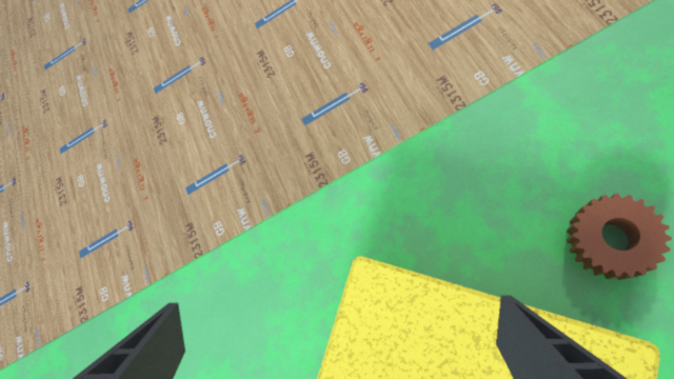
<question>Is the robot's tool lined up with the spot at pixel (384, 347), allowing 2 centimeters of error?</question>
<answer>No</answer>
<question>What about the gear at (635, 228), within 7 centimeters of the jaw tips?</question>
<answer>No</answer>
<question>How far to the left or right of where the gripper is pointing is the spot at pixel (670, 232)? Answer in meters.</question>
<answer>Right by 0.147 meters</answer>
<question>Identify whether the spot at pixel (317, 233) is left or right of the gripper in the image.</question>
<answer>Left</answer>
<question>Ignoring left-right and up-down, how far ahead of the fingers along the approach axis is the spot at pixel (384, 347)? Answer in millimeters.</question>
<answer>48 millimeters</answer>
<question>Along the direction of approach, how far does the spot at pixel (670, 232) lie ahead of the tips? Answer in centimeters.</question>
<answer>7.6 centimeters</answer>
